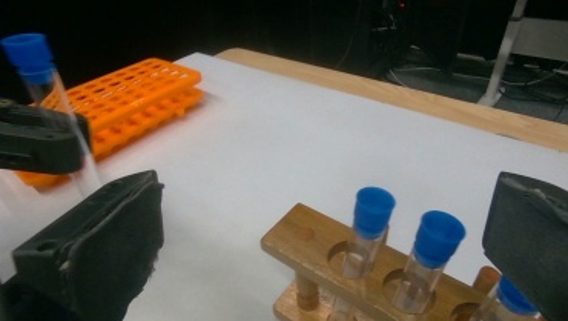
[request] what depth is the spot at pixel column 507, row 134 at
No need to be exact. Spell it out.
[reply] sixteen inches
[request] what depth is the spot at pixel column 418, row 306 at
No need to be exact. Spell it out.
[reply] five inches
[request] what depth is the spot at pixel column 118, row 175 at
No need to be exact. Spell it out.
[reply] fifteen inches
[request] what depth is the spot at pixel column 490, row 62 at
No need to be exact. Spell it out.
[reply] seventy-four inches
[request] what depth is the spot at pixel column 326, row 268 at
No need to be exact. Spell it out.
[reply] six inches
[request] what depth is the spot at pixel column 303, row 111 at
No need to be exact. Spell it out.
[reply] eighteen inches
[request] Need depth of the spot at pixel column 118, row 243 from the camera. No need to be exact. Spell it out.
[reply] three inches
